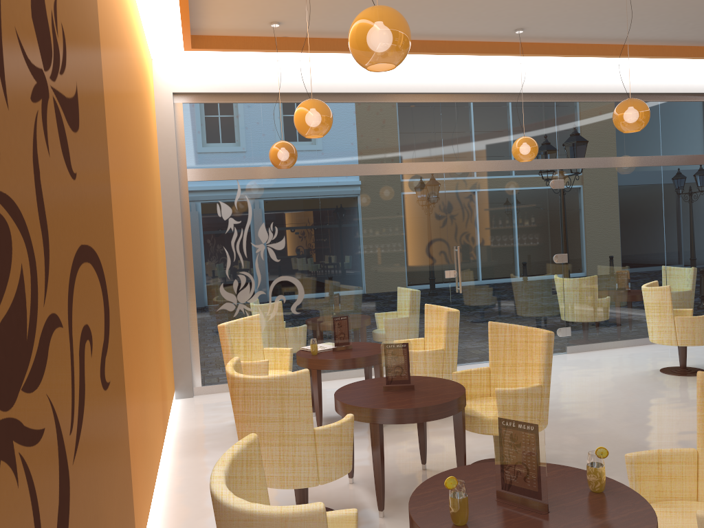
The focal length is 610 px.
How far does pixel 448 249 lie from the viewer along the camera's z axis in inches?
309

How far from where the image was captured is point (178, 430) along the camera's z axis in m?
5.77

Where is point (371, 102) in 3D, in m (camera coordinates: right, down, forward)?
(0.24, -2.01, 7.55)

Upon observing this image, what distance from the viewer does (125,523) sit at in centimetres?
278

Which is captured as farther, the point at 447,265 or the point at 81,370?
the point at 447,265

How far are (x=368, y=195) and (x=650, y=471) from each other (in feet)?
17.4

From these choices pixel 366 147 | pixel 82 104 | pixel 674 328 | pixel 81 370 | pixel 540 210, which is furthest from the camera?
pixel 540 210

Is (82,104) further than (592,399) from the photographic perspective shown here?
No

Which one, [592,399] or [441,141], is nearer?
[592,399]

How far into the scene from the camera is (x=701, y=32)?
24.6 feet

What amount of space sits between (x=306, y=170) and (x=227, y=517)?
597 centimetres

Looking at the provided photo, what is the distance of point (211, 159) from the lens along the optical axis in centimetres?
712

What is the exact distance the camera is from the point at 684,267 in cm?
870

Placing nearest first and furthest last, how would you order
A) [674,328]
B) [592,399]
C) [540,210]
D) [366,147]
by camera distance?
[592,399]
[674,328]
[366,147]
[540,210]

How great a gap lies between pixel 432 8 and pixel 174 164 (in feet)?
10.8

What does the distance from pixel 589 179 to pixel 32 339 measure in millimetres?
8012

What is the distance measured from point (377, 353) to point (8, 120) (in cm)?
432

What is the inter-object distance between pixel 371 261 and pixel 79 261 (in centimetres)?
559

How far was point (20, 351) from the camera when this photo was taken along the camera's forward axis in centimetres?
142

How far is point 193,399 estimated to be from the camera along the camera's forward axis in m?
6.94

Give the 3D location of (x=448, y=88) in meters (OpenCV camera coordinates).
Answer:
(1.22, -2.22, 7.70)

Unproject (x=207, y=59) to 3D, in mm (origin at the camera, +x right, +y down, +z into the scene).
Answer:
(-1654, -2349, 7003)

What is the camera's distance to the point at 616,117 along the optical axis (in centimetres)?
525
